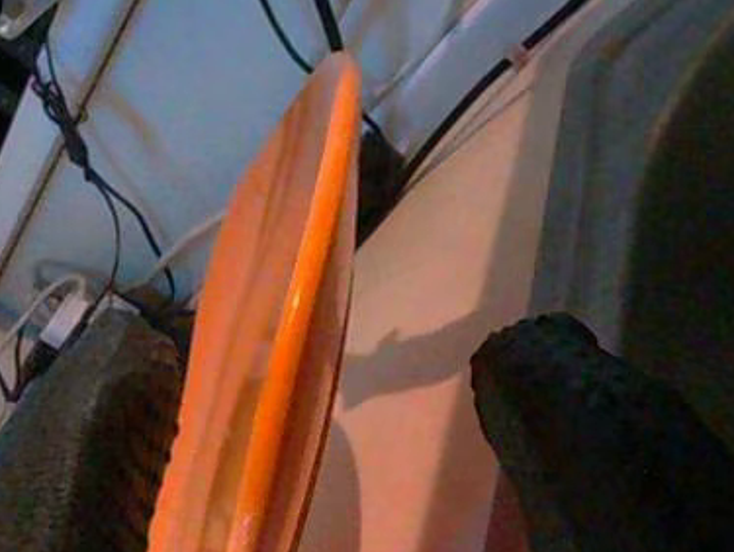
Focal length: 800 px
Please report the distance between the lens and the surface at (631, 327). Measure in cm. 24.4
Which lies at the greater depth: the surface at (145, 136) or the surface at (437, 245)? surface at (145, 136)
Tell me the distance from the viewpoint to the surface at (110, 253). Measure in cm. 68.0
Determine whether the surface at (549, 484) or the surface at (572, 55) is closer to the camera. surface at (549, 484)
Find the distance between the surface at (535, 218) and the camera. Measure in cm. 32.4
